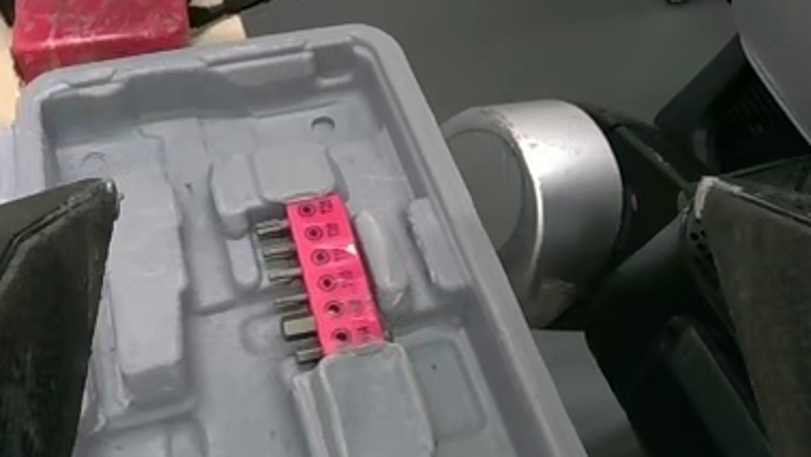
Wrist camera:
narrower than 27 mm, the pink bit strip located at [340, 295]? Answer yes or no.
yes
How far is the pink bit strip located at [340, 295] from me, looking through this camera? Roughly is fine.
22 cm
